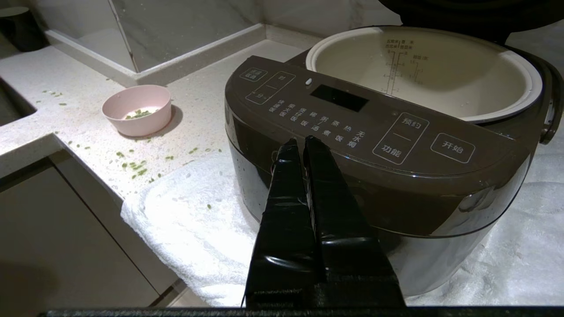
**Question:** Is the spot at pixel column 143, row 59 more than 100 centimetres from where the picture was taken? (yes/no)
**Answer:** no

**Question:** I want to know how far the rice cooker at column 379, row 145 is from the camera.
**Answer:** 17.5 centimetres

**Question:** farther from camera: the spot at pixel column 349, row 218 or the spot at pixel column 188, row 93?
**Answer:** the spot at pixel column 188, row 93

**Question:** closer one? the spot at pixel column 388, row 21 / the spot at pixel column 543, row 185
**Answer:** the spot at pixel column 543, row 185

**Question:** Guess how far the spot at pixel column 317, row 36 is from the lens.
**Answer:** 73.6 centimetres

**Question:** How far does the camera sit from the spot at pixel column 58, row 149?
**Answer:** 54.1 centimetres

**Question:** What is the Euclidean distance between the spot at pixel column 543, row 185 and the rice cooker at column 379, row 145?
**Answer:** 35.3 centimetres

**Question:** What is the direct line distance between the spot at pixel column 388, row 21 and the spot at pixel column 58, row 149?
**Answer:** 72.1 centimetres

